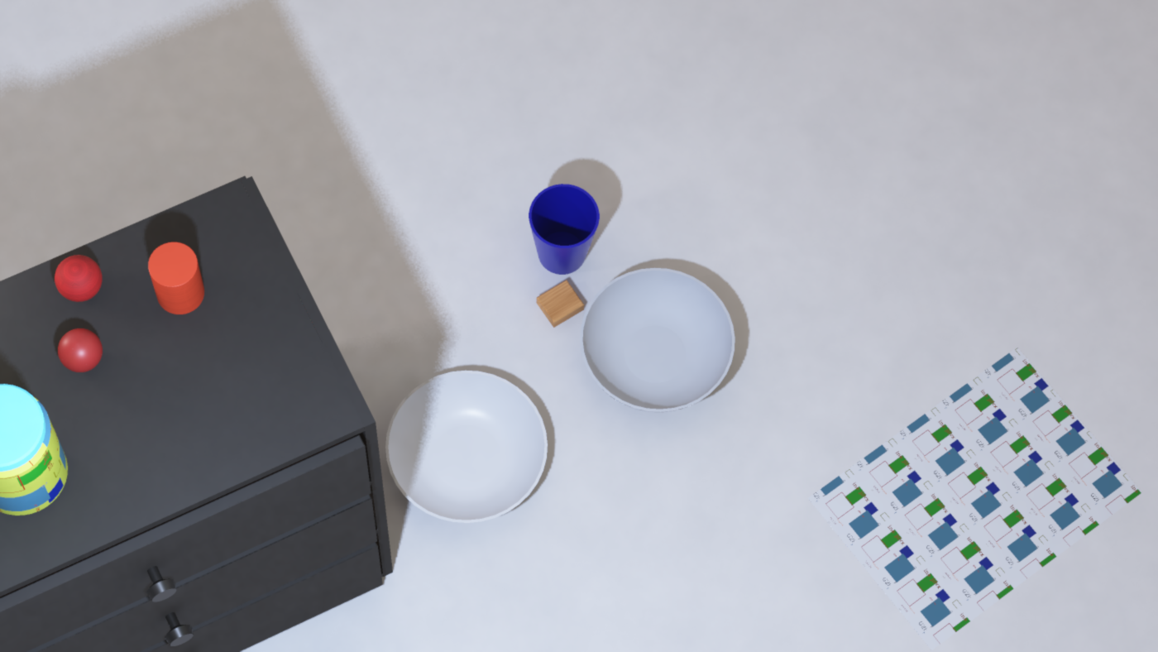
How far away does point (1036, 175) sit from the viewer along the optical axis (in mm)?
3094

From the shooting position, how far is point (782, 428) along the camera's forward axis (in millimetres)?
2969

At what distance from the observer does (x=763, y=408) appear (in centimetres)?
297.7

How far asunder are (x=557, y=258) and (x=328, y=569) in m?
0.455

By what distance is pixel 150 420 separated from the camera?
2.462 metres

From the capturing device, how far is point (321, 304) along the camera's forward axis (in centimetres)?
300.8

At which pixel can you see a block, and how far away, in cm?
[560,304], 299.7 cm

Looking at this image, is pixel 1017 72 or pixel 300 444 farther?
pixel 1017 72

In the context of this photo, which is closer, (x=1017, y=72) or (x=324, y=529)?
(x=324, y=529)

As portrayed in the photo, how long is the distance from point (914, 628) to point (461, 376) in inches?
21.76

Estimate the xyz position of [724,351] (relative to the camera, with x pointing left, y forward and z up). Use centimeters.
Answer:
(-15.8, 296.8, -2.7)

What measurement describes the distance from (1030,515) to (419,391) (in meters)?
0.671

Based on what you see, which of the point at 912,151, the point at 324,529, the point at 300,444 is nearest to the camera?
the point at 300,444

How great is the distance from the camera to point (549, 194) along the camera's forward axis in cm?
297.1

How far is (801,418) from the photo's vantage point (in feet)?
9.756

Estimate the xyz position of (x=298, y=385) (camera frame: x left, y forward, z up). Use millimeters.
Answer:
(255, 2479, -55)

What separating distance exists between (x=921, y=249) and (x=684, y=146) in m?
0.292

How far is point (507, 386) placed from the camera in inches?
115.64

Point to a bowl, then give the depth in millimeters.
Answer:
[466, 446], 2946 millimeters
